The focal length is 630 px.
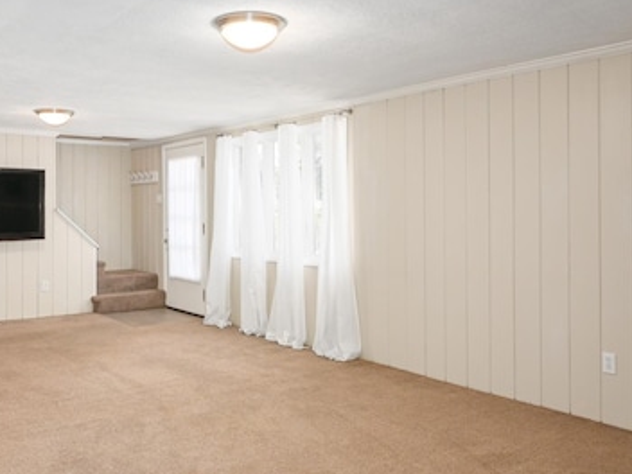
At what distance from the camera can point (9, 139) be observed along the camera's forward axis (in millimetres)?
7258

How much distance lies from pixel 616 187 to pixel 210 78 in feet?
9.14

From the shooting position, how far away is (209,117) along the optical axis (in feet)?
21.2

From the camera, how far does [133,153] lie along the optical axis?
30.3ft

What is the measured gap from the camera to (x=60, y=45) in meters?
3.60

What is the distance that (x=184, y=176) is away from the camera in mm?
8049

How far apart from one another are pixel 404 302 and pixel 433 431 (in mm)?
1545

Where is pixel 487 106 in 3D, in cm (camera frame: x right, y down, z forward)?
(123, -95, 474)

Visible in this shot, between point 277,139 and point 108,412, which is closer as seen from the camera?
point 108,412

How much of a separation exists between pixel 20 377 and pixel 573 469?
395cm

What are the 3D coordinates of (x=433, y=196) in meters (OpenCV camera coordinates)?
(0.91, -0.33, 5.12)

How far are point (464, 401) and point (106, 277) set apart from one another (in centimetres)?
539

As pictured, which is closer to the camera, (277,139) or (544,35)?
(544,35)

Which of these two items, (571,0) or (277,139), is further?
(277,139)

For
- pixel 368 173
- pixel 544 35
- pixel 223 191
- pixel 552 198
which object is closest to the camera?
pixel 544 35

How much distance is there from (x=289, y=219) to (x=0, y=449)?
3428 millimetres

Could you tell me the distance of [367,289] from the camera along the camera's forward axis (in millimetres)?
5706

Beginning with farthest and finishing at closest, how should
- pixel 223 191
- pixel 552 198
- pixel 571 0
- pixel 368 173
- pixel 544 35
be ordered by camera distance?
pixel 223 191 → pixel 368 173 → pixel 552 198 → pixel 544 35 → pixel 571 0

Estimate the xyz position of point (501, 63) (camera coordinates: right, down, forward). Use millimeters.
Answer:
(1244, -1182, 4415)

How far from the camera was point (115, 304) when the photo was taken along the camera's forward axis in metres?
8.03

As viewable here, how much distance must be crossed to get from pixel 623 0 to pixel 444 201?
2125 millimetres

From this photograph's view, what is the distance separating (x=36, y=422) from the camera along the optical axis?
12.9 ft

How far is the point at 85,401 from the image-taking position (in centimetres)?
437
